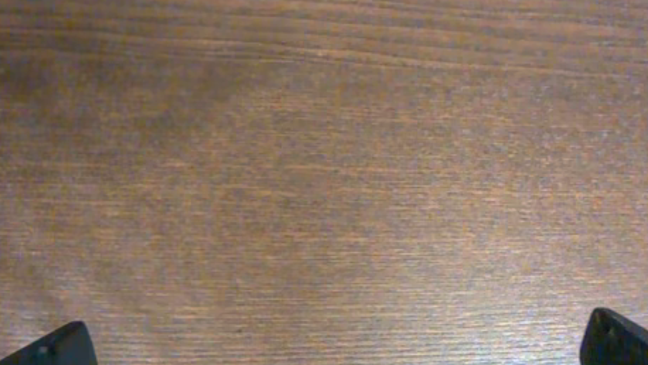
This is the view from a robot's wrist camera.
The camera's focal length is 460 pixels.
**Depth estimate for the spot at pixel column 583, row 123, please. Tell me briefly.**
7.9 inches or so.

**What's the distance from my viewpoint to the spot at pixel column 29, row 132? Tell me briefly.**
7.4 inches.

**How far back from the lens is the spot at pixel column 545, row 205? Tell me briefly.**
The depth is 7.9 inches.

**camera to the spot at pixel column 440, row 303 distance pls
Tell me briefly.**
Its depth is about 7.7 inches.

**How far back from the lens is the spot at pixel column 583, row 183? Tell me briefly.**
The depth is 7.9 inches.

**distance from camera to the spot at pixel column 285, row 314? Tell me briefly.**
About 7.6 inches from the camera.

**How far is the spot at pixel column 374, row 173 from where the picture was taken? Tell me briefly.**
Depth: 7.7 inches.

